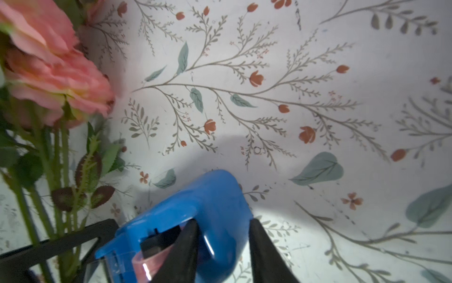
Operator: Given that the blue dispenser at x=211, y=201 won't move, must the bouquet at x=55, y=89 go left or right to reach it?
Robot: Right.
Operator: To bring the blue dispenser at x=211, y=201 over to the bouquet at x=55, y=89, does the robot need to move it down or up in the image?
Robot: Up.
